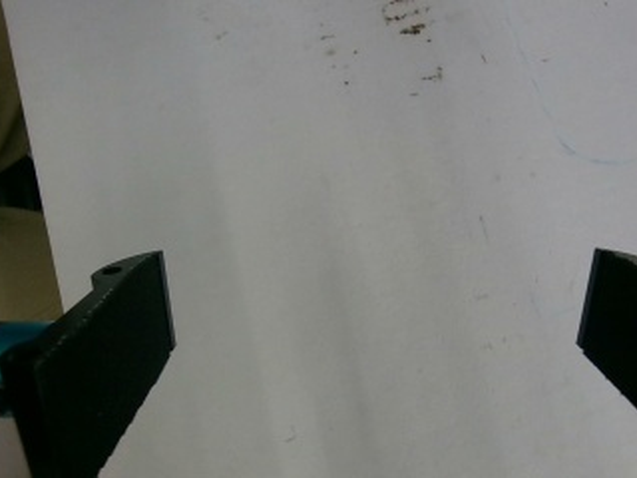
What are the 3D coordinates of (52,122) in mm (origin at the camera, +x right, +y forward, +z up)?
(-155, 254, 68)

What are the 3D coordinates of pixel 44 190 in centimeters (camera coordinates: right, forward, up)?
(-15.5, 24.7, 2.8)

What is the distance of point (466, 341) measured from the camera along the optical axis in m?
0.239

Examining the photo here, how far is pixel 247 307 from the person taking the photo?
24.0cm

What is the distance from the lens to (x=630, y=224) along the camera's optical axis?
25.2cm

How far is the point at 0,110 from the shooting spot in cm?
42.6

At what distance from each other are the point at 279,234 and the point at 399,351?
0.306 feet

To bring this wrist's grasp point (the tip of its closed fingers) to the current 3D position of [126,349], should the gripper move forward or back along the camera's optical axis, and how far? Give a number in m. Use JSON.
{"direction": "back", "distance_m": 0.032}

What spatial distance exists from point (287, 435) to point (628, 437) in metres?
0.187

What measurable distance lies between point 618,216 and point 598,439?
12.8cm

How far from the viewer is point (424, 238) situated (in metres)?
0.248

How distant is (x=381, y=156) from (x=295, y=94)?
64 mm

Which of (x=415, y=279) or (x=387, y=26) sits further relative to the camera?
(x=387, y=26)

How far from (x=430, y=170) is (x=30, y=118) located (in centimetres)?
23.6

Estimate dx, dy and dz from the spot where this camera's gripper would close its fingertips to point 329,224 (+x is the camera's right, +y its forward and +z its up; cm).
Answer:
(-0.5, 13.6, 1.5)

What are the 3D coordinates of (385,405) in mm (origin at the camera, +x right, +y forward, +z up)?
(36, 233, -90)

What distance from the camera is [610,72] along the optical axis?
26.8 centimetres

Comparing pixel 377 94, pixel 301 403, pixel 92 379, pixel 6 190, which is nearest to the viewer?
pixel 92 379

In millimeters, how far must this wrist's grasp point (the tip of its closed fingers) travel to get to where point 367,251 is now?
135

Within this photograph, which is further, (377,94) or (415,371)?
(377,94)

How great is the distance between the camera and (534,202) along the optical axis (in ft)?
0.829

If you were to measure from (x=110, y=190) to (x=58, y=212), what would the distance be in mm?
31

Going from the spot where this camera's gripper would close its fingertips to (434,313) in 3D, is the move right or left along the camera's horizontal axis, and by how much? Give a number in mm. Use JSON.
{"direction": "right", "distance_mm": 54}

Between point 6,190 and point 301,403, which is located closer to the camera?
point 301,403

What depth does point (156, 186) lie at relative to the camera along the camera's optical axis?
0.249 metres

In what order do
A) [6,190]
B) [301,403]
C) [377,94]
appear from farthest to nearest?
[6,190] → [377,94] → [301,403]

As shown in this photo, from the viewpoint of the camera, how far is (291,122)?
25.7cm
